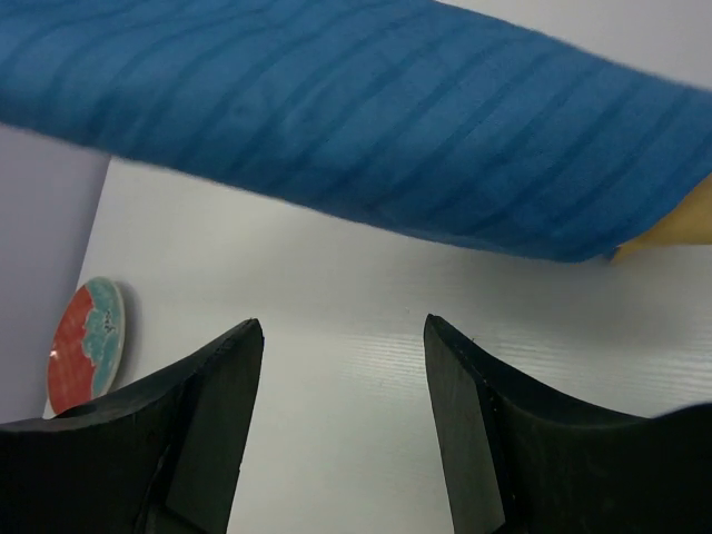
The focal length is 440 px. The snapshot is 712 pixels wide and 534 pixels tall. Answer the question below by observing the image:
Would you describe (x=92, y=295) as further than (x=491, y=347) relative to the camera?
Yes

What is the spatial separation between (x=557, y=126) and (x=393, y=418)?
0.27 meters

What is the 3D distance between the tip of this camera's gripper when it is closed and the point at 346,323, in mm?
261

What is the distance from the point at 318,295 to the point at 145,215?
1.339 feet

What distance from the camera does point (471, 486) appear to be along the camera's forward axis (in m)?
0.09

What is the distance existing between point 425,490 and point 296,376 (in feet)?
0.53

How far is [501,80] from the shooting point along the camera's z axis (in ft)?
0.50

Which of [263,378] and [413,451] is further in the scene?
[263,378]

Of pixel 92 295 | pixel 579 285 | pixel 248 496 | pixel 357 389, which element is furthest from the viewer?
pixel 92 295

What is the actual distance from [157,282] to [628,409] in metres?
0.57

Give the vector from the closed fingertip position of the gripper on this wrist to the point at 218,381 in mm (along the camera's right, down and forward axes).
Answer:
(-27, 7, -47)

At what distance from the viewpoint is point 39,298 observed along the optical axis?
0.74m

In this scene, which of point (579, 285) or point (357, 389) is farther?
point (357, 389)

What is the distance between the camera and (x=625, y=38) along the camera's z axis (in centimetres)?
33.0

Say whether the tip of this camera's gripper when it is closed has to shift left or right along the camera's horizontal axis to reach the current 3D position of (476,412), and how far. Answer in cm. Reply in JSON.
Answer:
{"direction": "right", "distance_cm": 2.8}

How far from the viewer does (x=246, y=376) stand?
0.418 feet

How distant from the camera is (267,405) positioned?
0.44m

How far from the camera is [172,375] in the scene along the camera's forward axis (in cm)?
9.5

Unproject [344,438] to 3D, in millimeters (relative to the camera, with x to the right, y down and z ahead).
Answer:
(-12, 145, 378)

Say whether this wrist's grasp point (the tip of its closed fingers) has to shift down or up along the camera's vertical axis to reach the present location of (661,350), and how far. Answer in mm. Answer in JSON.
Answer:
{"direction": "down", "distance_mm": 30}

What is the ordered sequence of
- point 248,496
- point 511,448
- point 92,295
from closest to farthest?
point 511,448
point 248,496
point 92,295

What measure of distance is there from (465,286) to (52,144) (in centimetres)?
78.4

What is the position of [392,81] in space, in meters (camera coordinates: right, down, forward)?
(0.012, -0.066, 0.153)

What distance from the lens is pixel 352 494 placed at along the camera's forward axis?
0.36 meters

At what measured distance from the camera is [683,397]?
0.26 m

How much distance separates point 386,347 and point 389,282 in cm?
5.8

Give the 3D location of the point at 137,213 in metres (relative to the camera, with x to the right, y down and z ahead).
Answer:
(-0.358, -0.093, 0.709)
